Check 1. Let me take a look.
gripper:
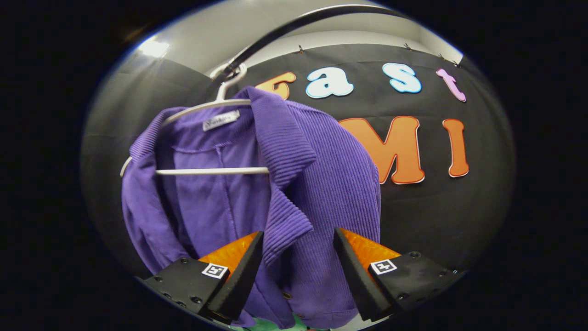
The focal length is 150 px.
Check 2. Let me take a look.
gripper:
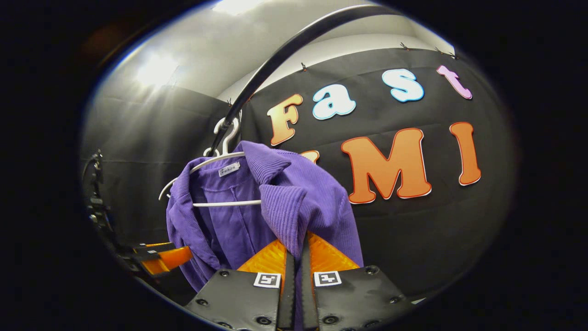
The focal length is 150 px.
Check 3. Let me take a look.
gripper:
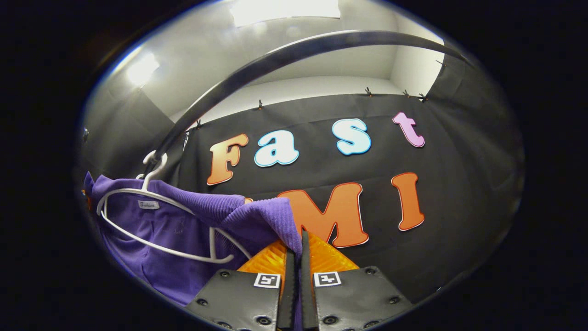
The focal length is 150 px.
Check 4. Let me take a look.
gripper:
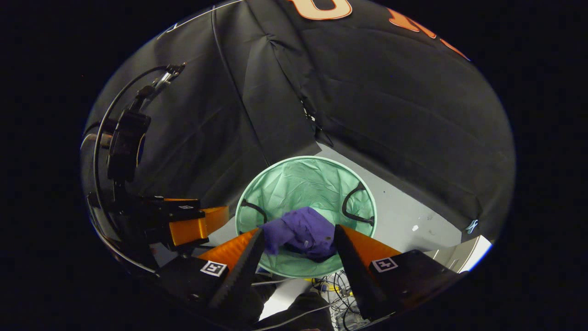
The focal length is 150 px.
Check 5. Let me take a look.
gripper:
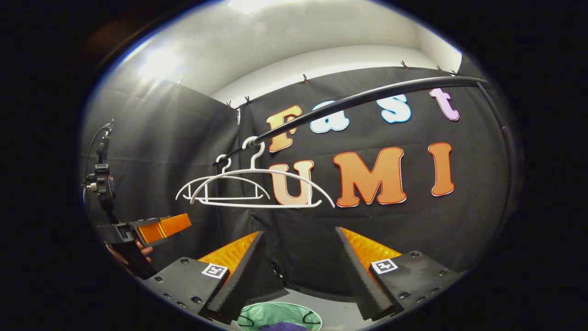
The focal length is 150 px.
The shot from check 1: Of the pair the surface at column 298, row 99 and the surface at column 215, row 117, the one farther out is the surface at column 298, row 99.
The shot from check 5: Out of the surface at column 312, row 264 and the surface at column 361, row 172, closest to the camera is the surface at column 361, row 172.
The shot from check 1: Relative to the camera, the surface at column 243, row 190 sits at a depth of 0.17 m.
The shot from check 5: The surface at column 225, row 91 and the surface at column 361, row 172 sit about 2.78 m from each other.
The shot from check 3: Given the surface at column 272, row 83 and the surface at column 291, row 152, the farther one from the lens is the surface at column 272, row 83.
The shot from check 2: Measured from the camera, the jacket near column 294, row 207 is 0.11 m away.
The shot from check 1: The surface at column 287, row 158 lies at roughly 0.13 m from the camera.
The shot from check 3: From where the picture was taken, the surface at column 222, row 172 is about 0.77 m away.
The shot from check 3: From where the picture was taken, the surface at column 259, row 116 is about 0.91 m away.
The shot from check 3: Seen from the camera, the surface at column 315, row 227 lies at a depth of 0.57 m.
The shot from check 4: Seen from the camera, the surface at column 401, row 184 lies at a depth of 0.93 m.
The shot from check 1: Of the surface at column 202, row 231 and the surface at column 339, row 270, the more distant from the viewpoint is the surface at column 202, row 231.
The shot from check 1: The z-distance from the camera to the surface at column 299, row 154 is 0.13 m.
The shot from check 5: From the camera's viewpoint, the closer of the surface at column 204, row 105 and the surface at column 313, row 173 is the surface at column 313, row 173.
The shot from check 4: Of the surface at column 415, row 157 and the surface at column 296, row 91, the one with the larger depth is the surface at column 296, row 91.
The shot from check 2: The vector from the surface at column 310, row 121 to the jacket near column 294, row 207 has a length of 0.71 m.
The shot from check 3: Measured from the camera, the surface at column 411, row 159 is 0.59 m away.
